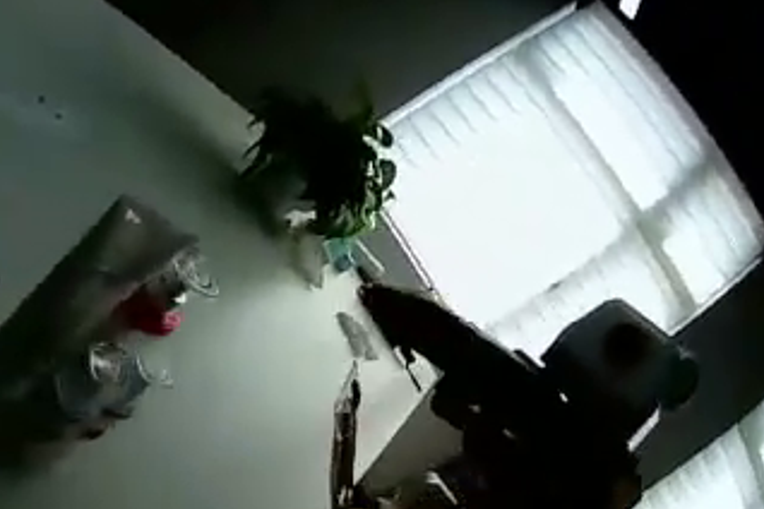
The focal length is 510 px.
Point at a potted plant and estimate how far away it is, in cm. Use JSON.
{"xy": [318, 164], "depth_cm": 106.8}
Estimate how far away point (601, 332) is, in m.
0.259
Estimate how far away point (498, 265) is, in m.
2.455
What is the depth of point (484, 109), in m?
2.515
